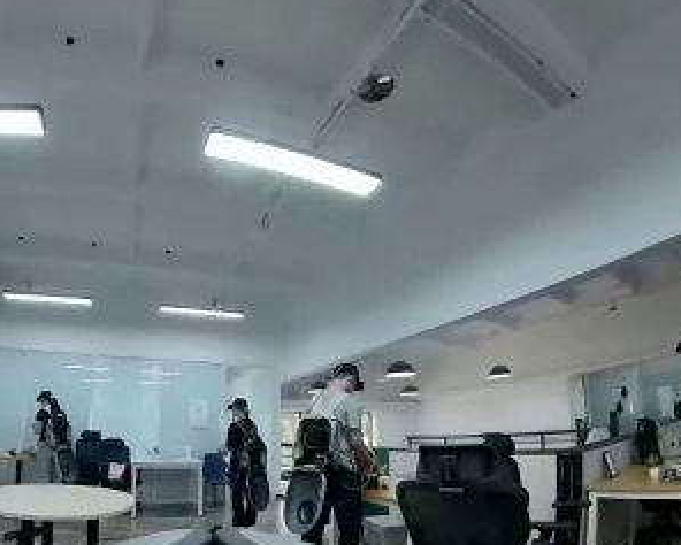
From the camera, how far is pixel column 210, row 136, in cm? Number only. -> 191.8
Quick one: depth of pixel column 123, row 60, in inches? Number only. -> 82.4
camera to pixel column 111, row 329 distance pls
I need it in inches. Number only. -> 184.6
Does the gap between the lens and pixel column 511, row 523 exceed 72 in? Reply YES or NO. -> NO
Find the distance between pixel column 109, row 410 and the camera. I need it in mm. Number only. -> 4139
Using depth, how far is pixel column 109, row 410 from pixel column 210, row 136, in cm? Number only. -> 450.7
